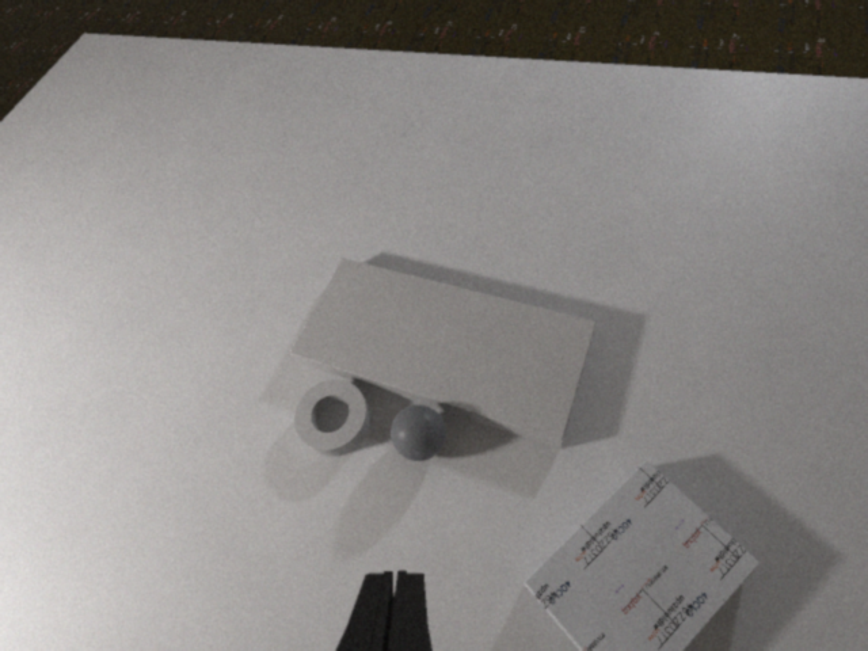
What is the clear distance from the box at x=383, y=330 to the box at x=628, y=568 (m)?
~0.049 metres

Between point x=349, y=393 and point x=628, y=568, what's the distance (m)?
~0.239 metres

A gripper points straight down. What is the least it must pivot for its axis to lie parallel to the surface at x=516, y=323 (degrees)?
~90 degrees

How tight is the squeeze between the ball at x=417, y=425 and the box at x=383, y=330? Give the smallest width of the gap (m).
~0.008 metres

